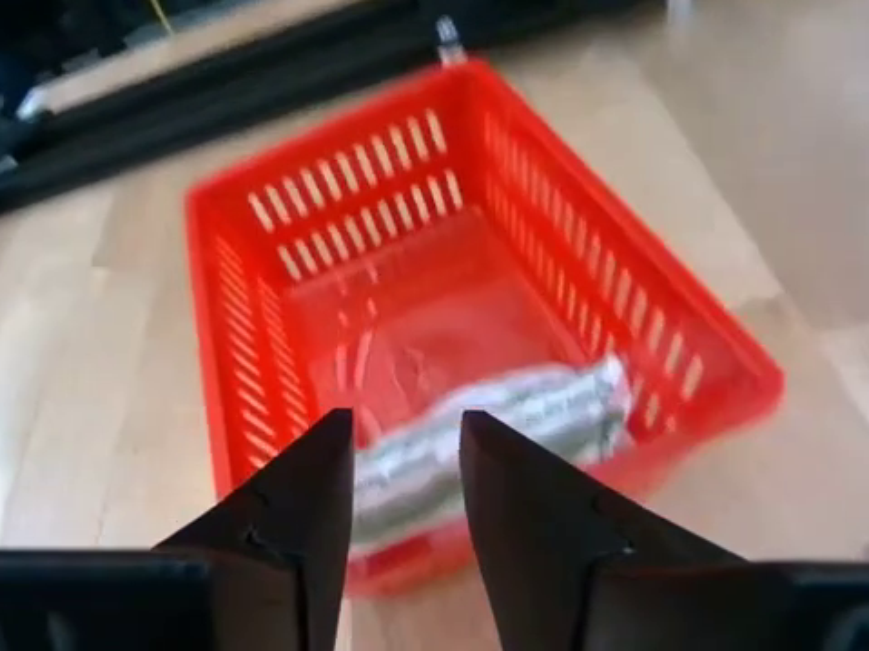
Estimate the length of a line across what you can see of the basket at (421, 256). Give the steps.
Actual span ≈ 13.3 cm
Edge pixels: (193, 279), (692, 276)
Apparent span = √((692 - 193)² + (279 - 276)²) = 499 px
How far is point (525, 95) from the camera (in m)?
0.27
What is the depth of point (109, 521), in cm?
21.2
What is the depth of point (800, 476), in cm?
14.8
